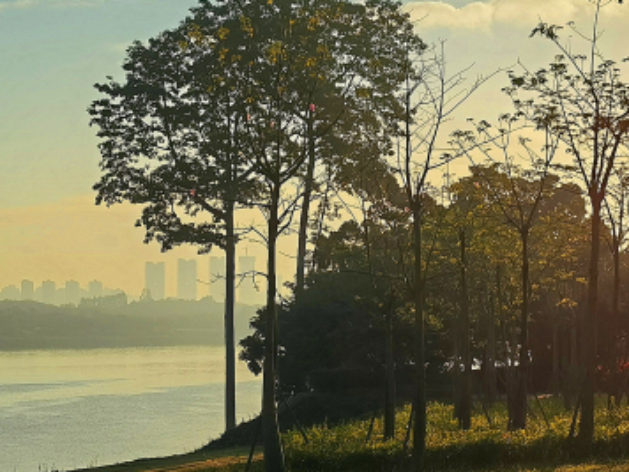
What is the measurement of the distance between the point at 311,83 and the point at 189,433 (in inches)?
1272

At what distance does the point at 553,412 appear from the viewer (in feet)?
110

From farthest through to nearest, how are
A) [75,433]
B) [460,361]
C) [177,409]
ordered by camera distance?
[177,409]
[75,433]
[460,361]

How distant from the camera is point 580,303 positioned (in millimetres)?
46500

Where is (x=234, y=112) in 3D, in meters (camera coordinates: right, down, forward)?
(-1.89, -2.88, 26.85)

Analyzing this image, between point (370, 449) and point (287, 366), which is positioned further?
point (287, 366)

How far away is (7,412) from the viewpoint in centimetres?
6436

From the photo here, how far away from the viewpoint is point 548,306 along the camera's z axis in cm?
4664

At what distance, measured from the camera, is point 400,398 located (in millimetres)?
43562

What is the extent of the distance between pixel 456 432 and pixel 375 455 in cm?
361

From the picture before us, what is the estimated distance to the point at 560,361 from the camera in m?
47.9

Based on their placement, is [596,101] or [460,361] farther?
[460,361]

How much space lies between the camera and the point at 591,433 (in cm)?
2382

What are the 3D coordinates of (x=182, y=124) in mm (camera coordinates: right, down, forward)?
(-4599, -3849, 39910)

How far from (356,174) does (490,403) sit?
826cm

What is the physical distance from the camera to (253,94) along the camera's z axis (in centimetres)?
2455

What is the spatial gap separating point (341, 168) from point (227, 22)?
1105cm

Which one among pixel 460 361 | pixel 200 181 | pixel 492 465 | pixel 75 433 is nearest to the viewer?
pixel 492 465

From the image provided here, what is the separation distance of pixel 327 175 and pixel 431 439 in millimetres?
12827

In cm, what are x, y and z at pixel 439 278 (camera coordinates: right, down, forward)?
(418, 144, 3794)

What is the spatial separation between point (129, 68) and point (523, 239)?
2048cm

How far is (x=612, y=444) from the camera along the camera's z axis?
24775mm

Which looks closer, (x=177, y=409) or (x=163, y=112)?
(x=163, y=112)
